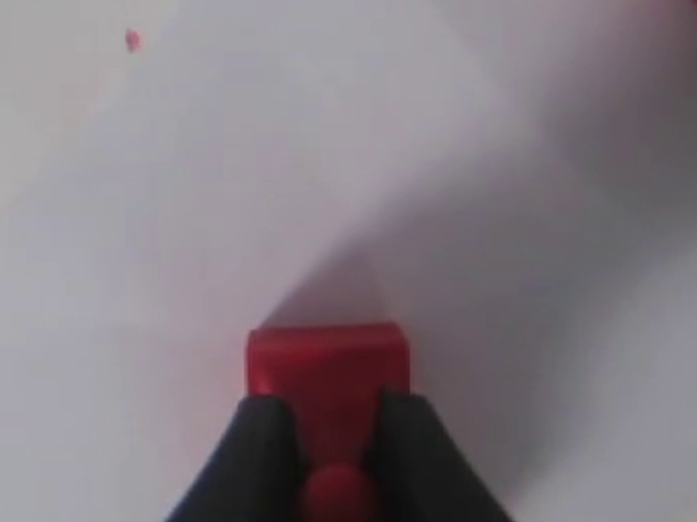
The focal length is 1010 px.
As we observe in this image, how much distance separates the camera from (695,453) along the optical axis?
0.15 m

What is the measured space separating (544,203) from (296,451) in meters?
0.06

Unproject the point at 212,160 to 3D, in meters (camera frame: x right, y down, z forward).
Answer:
(-0.019, -0.014, 0.139)

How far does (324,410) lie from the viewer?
11.9 centimetres

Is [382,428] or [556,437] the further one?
[556,437]

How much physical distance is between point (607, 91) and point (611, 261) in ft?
0.08

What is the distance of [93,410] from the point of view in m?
0.14

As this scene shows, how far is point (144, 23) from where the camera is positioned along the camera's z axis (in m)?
0.14

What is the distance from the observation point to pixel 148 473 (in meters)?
0.14

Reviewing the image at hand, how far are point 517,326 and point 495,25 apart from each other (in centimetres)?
4.2

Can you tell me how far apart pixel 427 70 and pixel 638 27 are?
29 mm

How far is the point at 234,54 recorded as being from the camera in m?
0.14

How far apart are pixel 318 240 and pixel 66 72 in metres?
0.04

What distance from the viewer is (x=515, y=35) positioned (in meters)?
0.14

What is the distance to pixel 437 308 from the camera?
0.469 ft

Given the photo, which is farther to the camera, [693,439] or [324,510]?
[693,439]

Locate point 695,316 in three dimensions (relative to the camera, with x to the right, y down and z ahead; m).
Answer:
(0.049, 0.008, 0.144)

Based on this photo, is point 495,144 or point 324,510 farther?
point 495,144

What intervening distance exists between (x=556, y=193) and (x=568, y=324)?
0.061ft

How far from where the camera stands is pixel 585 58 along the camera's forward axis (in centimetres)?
13.8

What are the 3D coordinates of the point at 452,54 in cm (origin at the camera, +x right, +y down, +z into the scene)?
(1.4, -2.8, 13.8)
